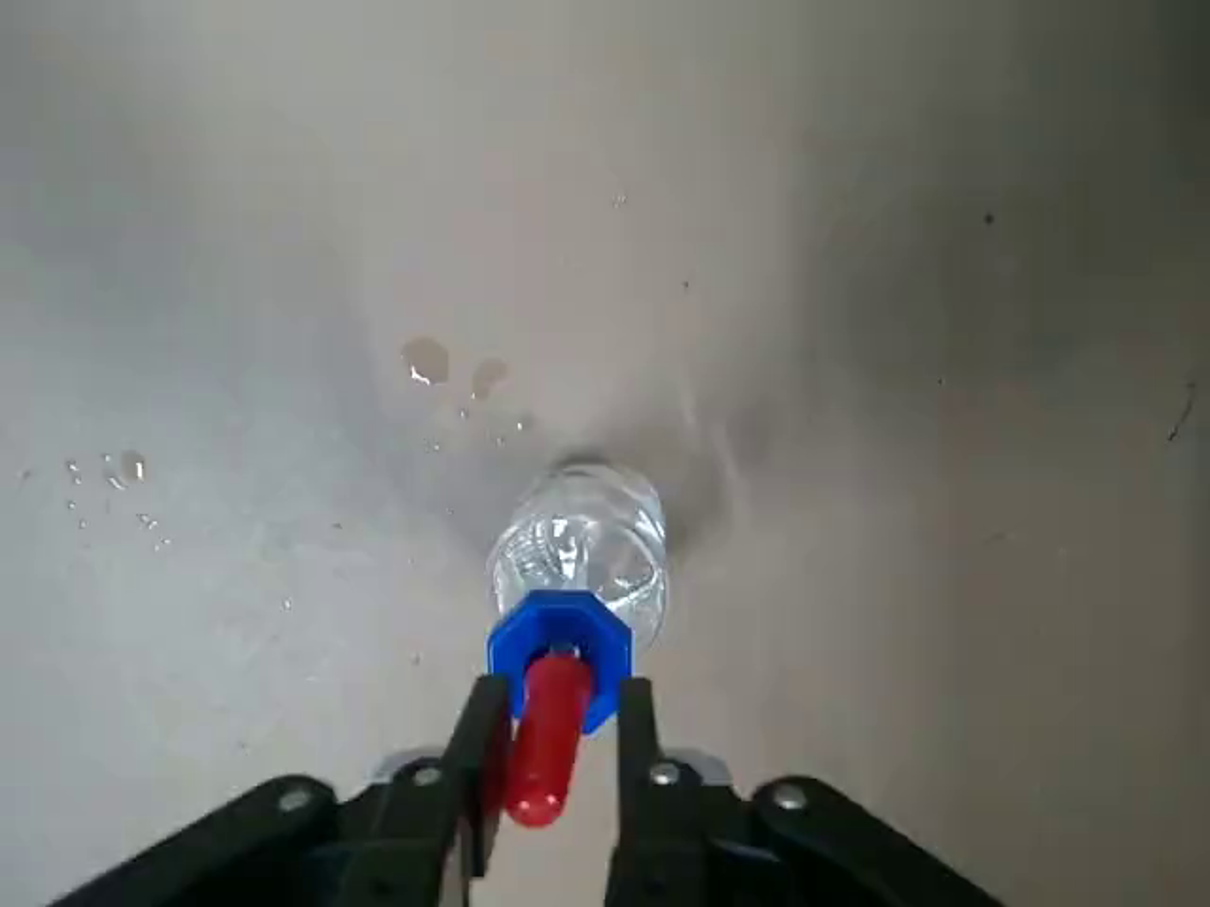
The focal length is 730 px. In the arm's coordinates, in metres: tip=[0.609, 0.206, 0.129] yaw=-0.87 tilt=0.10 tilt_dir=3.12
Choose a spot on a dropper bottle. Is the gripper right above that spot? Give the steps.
Dropper bottle: pixel (575, 548)
Where the gripper would land: (567, 712)
Gap right in the image ~ -0.004 m
Gap up in the image ~ 0.019 m
Image right, in the arm's axes = (cos(yaw), sin(yaw)) = (cos(-0.87), sin(-0.87)) = (0.645, -0.764)
Image up, in the arm's axes = (-sin(yaw), cos(yaw)) = (0.764, 0.645)
Move = gap right * image right + gap up * image up = -0.004 * (0.645, -0.764) + 0.019 * (0.764, 0.645) = (0.012, 0.015) m
Goal = tip + move = (0.609, 0.206) + (0.012, 0.015) = (0.621, 0.221) m
Distance to move = sqrt(0.012**2 + 0.015**2) = 0.019 m
Lined up (within 0.02 m)? 0.019 < 0.02, so yes
